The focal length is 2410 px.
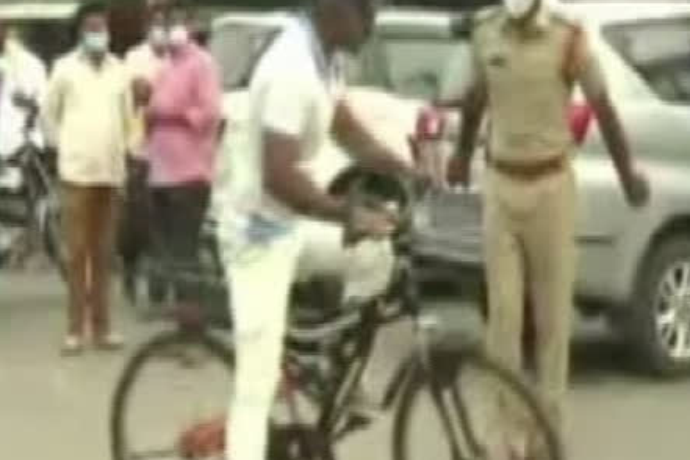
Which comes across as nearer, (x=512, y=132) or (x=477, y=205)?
(x=512, y=132)

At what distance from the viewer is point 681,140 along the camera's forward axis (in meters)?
11.6

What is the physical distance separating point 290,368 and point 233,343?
0.20 m

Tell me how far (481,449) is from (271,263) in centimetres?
84

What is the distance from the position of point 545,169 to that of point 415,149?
9.55 ft

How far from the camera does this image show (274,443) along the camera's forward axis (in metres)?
7.32

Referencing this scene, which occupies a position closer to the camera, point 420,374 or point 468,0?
point 420,374

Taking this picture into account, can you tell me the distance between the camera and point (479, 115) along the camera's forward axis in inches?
344

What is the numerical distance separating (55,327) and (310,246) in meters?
7.09

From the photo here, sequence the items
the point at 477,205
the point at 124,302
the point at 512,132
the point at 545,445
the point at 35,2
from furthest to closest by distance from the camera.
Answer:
1. the point at 35,2
2. the point at 124,302
3. the point at 477,205
4. the point at 512,132
5. the point at 545,445

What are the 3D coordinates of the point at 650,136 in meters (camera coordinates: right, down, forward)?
(1.45, -0.44, 11.42)

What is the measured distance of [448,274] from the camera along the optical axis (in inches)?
470

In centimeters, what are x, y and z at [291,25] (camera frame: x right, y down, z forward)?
(-16, -60, 710)

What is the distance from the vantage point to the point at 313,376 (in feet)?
24.0

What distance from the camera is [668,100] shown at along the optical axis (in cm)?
1161

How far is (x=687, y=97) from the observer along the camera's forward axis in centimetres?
1174

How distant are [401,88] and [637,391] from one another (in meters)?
3.27

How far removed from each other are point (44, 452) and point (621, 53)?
11.9 feet

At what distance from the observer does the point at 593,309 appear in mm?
11670

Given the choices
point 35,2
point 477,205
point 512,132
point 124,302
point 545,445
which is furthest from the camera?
point 35,2

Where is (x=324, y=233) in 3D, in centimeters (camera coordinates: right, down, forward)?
(-6, 1, 720)

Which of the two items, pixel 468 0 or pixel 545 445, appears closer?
pixel 545 445

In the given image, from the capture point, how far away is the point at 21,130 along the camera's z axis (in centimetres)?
1778
